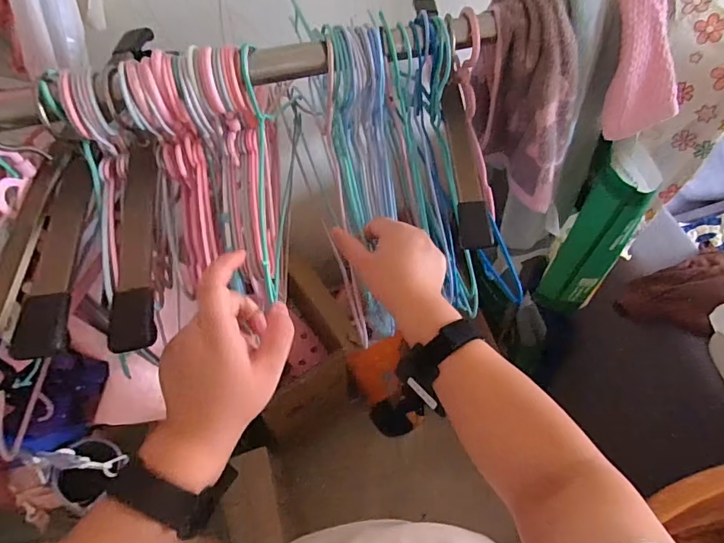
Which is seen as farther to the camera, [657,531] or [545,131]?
[545,131]

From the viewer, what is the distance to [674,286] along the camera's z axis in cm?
77.9

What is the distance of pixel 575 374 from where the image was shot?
1.007 metres

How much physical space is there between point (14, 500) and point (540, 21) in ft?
3.438

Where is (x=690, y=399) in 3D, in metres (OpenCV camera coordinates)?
(0.595, 0.232, 0.768)

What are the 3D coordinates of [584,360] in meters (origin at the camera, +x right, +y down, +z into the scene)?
(0.504, 0.199, 0.985)

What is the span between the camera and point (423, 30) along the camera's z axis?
43.6cm

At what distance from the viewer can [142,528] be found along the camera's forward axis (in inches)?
12.78

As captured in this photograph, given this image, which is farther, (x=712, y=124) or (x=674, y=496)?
(x=674, y=496)

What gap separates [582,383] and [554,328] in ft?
0.463

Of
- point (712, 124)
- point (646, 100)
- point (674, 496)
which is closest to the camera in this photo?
point (646, 100)

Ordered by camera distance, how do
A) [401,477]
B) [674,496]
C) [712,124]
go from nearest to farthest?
[712,124] → [674,496] → [401,477]

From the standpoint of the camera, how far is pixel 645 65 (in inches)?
18.05

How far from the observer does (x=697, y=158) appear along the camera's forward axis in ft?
1.888

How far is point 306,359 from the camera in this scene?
1.162 meters

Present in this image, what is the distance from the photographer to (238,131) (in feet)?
1.534

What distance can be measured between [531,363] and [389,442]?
21.07 inches

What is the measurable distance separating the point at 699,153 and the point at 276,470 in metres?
1.096

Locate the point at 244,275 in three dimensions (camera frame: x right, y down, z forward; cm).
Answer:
(-10.4, 0.3, 44.3)

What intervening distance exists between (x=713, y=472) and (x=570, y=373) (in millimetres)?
396

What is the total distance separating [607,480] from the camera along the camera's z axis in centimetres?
29.6

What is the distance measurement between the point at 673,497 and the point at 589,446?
0.566 metres

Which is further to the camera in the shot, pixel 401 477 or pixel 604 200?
pixel 401 477
